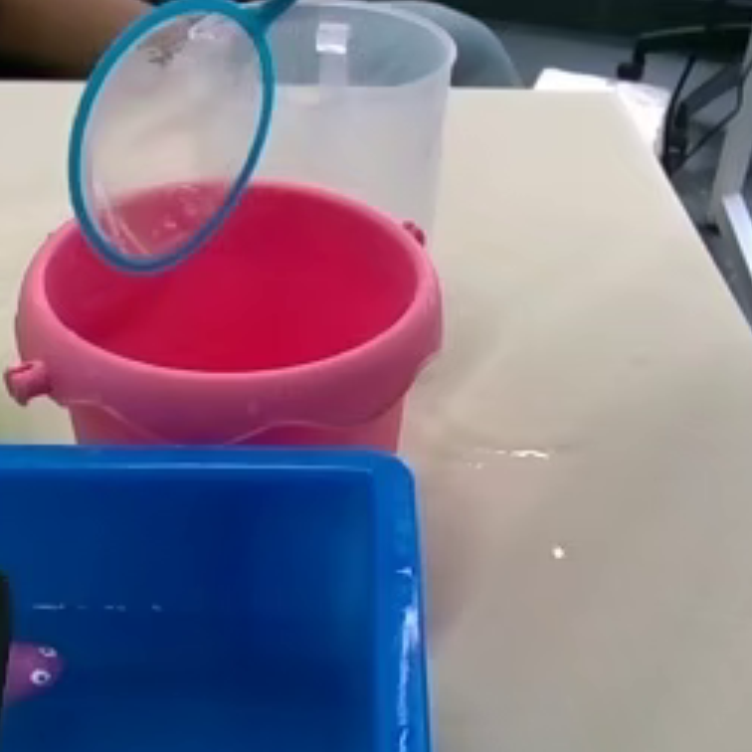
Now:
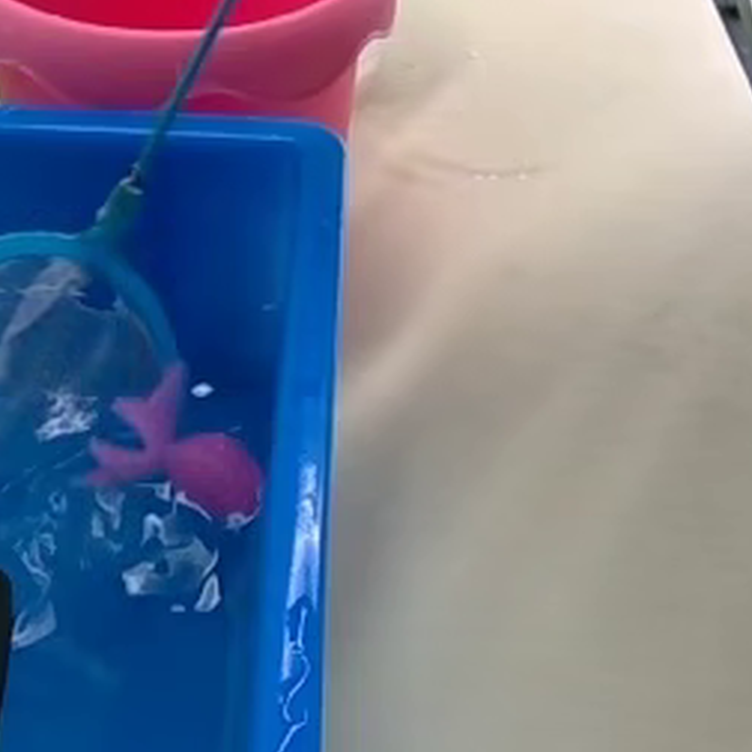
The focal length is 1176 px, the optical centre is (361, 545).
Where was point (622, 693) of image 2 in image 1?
out of view
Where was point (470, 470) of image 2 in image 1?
out of view
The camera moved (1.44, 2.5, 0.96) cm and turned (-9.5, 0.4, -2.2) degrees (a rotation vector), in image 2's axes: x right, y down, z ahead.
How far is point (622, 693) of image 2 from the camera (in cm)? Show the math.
Match in image 1: out of view, so can't triangulate
Depth by eye ≈ 23.9 cm
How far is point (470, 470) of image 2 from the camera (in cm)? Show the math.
Match in image 1: out of view, so can't triangulate
Depth by eye ≈ 28.1 cm
